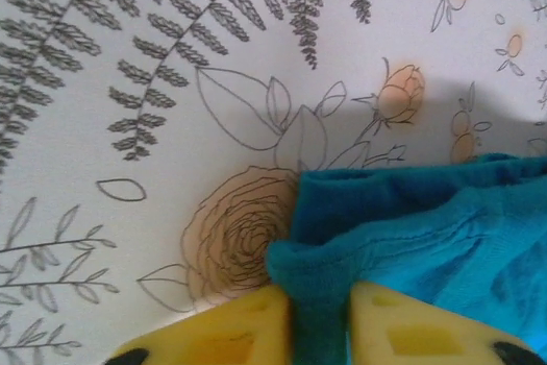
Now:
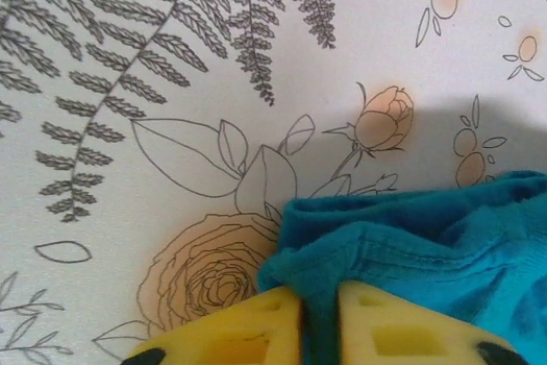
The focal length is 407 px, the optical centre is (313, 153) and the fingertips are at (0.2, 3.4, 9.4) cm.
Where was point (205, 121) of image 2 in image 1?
[258, 76]
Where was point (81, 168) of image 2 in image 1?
[147, 108]
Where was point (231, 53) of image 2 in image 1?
[286, 16]
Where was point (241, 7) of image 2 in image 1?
out of view
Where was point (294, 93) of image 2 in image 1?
[332, 60]
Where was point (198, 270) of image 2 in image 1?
[236, 219]
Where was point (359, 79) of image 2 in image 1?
[385, 55]
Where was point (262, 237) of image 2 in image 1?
[292, 192]
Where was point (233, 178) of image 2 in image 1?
[275, 134]
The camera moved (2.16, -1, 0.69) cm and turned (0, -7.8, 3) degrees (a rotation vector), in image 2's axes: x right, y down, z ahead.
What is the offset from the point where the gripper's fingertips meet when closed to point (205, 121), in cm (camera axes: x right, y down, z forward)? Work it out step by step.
Same point in image 1: (258, 76)
Lens distortion: small
Without the rotation = (258, 76) rotated by (0, 7.8, -3) degrees = (310, 78)
Disparity in x = 310 - 205 = 105 px
Pixels from centre = 310 - 313 = -3 px
Depth = (focal length · move right - pixels from centre · move ahead) / disparity = (407 · 2.16 - (-3) · 0.69) / 105 = (879.12 - (-2.07)) / 105 = 881.19 / 105 = 8.4 cm
Right of the camera = (x - centre x) · depth / focal length = (205 - 313) · 8.4 / 407 = -2.2 cm
Down from the camera = (y - centre y) · depth / focal length = (121 - 153) · 8.4 / 407 = -0.7 cm
From the fingertips = (right, down, depth) - fingertips = (-2.2, -0.7, 8.4) - (0.2, 3.4, 9.4) = (-2.4, -4.1, -1.0) cm
Between the fingers? no
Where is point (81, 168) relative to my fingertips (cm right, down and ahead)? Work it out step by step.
Same point in image 1: (147, 108)
Lens distortion: small
Without the rotation = (147, 108) rotated by (0, 7.8, -3) degrees = (207, 117)
Disparity in x = 207 - 81 = 126 px
Pixels from centre = 207 - 313 = -106 px
Depth = (focal length · move right - pixels from centre · move ahead) / disparity = (407 · 2.16 - (-106) · 0.69) / 126 = (879.12 - (-73.14)) / 126 = 952.26 / 126 = 7.6 cm
Right of the camera = (x - centre x) · depth / focal length = (81 - 313) · 7.6 / 407 = -4.3 cm
Down from the camera = (y - centre y) · depth / focal length = (168 - 153) · 7.6 / 407 = 0.3 cm
From the fingertips = (right, down, depth) - fingertips = (-4.3, 0.3, 7.6) - (0.2, 3.4, 9.4) = (-4.5, -3.1, -1.8) cm
Between the fingers? no
